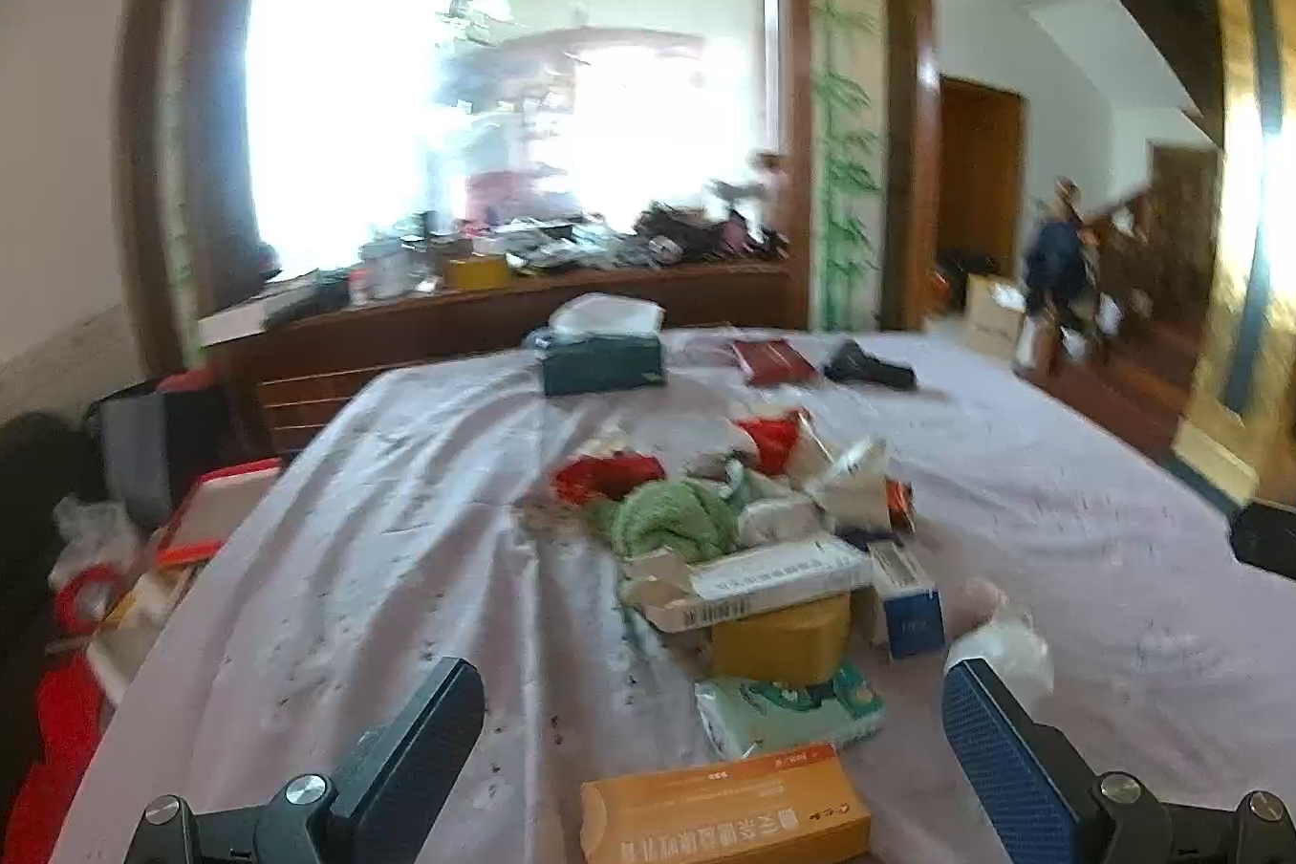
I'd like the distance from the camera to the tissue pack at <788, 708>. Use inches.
Around 10.0 in.
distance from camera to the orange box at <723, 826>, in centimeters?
The orange box at <723, 826> sits about 18.9 cm away.
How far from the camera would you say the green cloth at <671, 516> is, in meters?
0.333 m from the camera.
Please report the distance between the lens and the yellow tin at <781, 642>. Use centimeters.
It's roughly 26.9 cm from the lens.
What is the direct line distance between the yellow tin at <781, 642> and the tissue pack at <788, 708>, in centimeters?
About 3.2 cm, straight-line.
